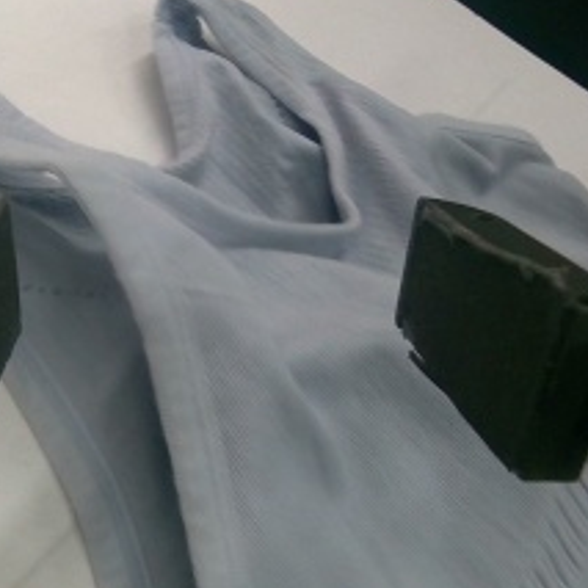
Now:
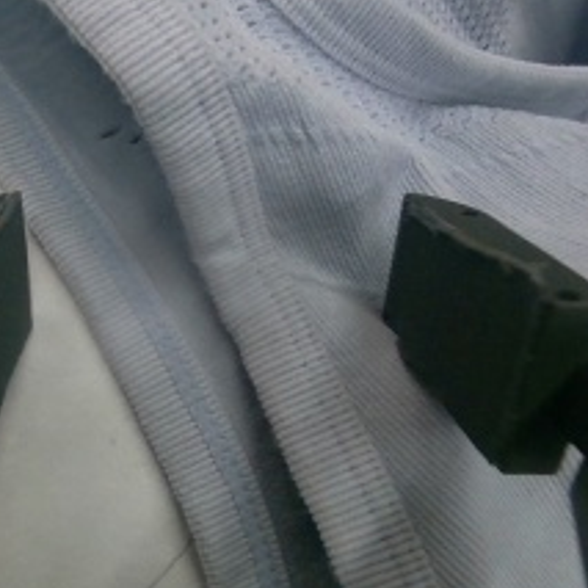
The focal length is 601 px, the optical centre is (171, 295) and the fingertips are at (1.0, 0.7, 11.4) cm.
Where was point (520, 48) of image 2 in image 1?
[295, 215]
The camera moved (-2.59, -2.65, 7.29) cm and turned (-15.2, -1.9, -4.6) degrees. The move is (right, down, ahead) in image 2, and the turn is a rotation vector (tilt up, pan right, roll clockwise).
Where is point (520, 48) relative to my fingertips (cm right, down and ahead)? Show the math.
Same point in image 1: (295, 215)
Lens distortion: small
With the camera's turn undone = (295, 215) rotated by (15.2, 1.9, 4.6) degrees = (339, 54)
Parallax in x = 339 − 520 = -181 px
Pixels from centre = 339 − 171 = 168 px
Depth = (focal length × move right − pixels from centre × move ahead) / parallax = (601 × (-2.59) − 168 × 7.29) / (-181) = (-1556.59 − 1224.72) / (-181) = -2781.31 / (-181) = 15.4 cm
Right of the camera = (x − centre x) × depth / focal length = (520 − 171) × 15.4 / 601 = 8.9 cm
Down from the camera = (y − centre y) × depth / focal length = (48 − 295) × 15.4 / 601 = -6.3 cm
Offset = (right, down, depth) − fingertips = (8.9, -6.3, 15.4) − (1.0, 0.7, 11.4) = (7.9, -7.0, 4.0) cm
Would closing now pinch that exact spot? no
